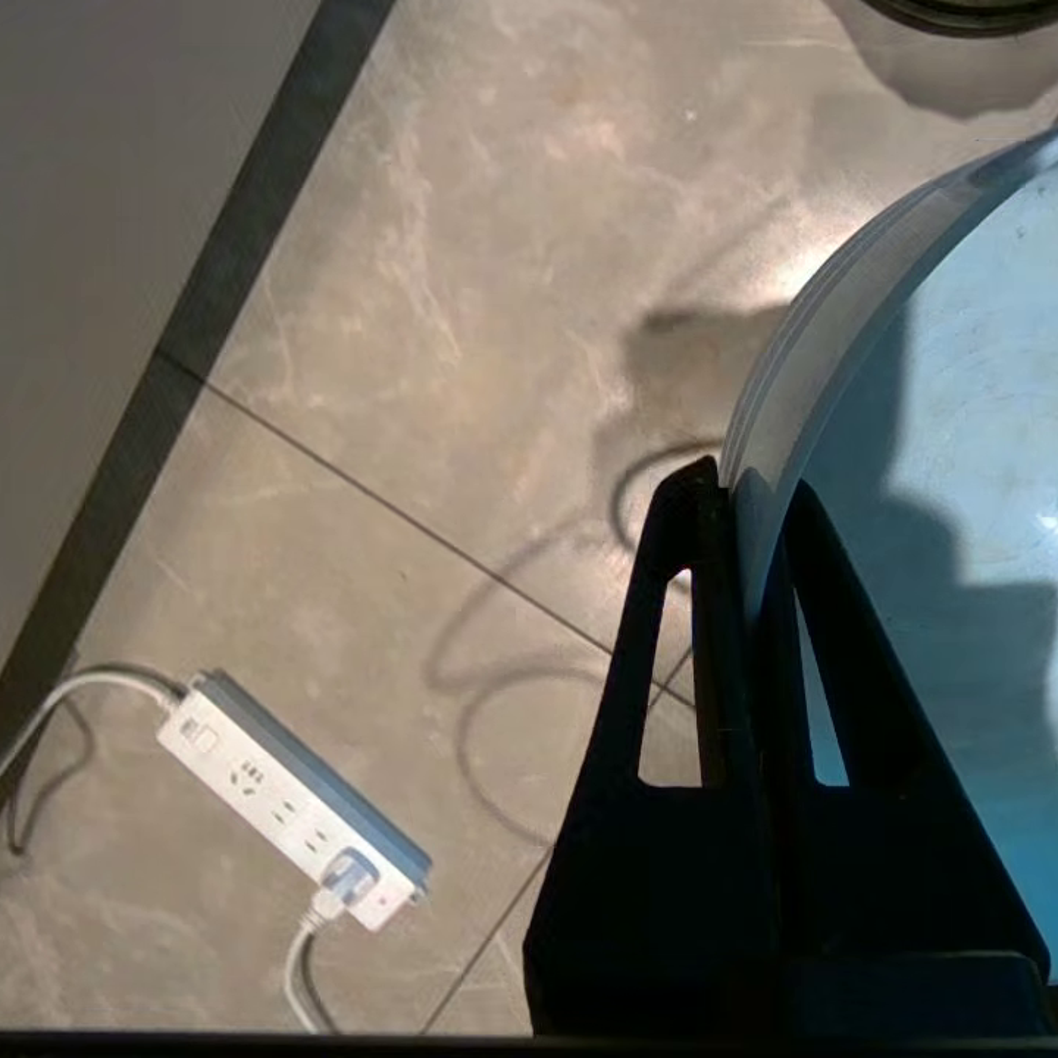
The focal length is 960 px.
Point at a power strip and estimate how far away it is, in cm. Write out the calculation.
Location: (228, 739)
Opposite edges: (184, 699), (408, 903)
Size in the image = √((408 − 184)² + (903 − 699)²) = 303 px
Real size ≈ 22.2 cm
Distance from the camera = focal length × real size ÷ size in the image = 960 × 22.2 ÷ 303 = 70.3 cm
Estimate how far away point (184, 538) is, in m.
0.690
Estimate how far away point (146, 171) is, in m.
0.450
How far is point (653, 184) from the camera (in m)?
0.587
